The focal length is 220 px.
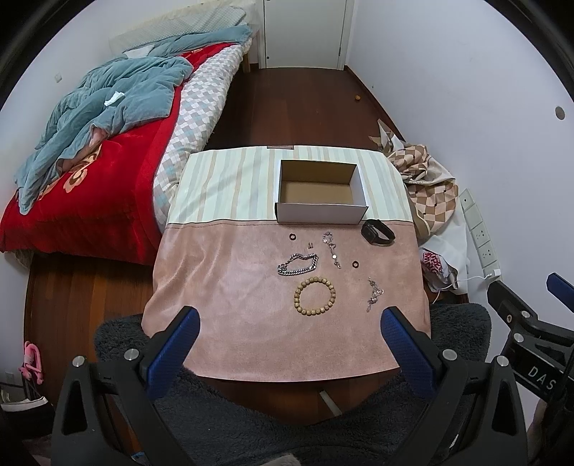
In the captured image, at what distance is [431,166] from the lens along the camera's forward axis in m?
0.837

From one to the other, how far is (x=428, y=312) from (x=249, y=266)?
0.388m

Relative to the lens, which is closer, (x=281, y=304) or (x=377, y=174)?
(x=281, y=304)

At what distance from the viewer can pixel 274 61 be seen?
1713mm

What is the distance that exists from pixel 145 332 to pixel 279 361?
0.266 meters

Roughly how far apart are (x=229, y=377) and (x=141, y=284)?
756mm

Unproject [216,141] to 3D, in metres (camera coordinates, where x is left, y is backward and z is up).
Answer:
(0.445, -1.200, 0.629)

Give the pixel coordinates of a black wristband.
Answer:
(377,232)

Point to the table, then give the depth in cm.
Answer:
(251, 337), 35.5 cm

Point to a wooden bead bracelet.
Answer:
(315, 296)

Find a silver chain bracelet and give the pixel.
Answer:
(298, 264)

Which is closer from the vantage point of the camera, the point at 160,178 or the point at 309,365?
the point at 309,365

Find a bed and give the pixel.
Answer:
[90,154]

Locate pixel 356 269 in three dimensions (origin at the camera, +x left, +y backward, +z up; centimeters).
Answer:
(-13.2, -41.4, -5.0)

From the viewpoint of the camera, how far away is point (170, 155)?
504mm

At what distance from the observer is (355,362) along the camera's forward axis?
338 mm

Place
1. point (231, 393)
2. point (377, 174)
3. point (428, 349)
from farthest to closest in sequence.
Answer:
point (231, 393) → point (377, 174) → point (428, 349)

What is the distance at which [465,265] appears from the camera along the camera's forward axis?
2.168 ft

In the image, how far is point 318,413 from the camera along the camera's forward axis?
62.0 centimetres

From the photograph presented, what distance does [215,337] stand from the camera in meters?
0.351

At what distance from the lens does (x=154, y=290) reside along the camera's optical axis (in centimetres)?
39.0

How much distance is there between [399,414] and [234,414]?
0.260 m
